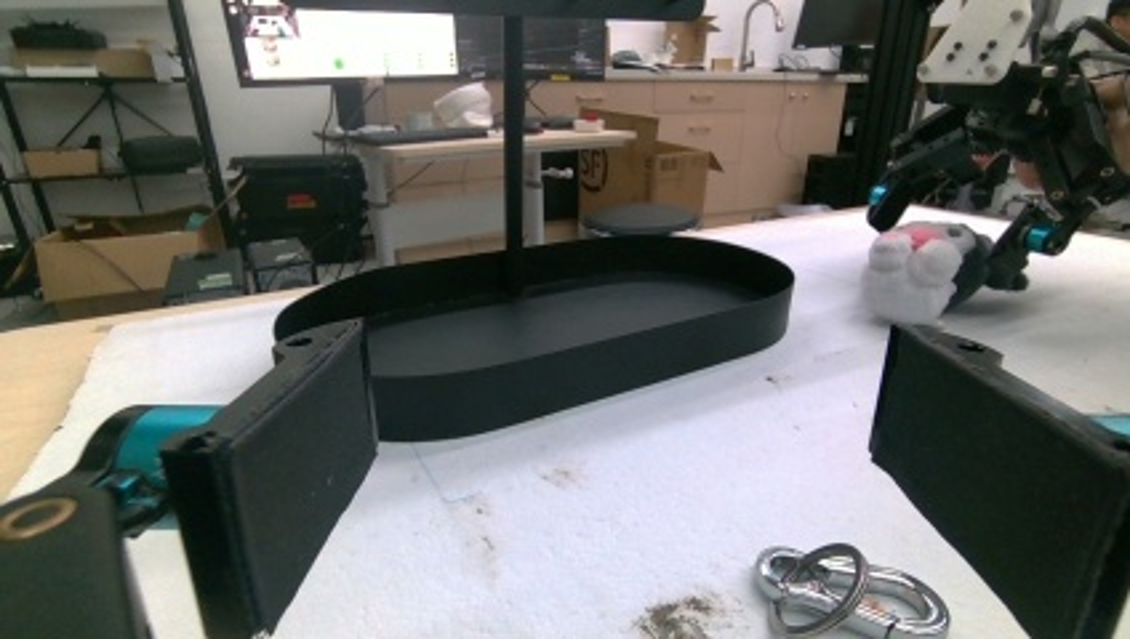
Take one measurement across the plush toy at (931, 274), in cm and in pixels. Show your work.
True size ≈ 7.8 cm
Endpoints: (864, 274), (987, 274)
Apparent size = 987 - 864 = 123 px
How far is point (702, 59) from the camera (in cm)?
310.5
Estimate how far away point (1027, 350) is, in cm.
31.7
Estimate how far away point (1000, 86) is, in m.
0.337
